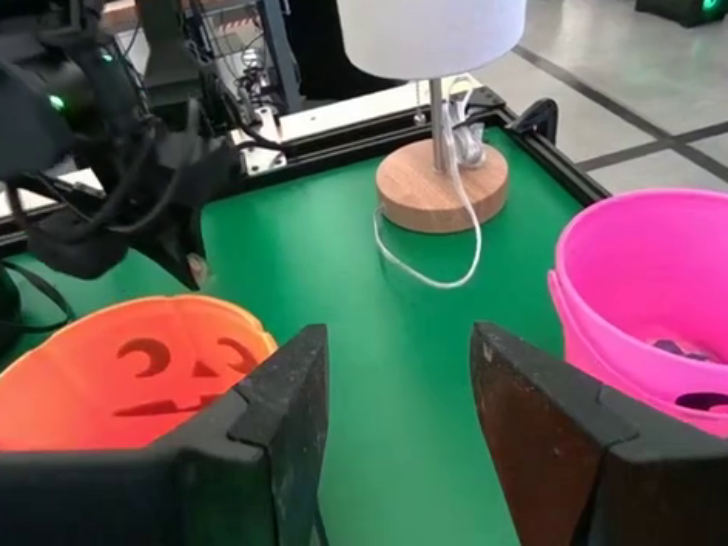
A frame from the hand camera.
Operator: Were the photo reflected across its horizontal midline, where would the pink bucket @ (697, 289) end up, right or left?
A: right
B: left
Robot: A
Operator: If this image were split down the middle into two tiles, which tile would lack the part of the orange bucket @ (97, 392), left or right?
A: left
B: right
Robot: B
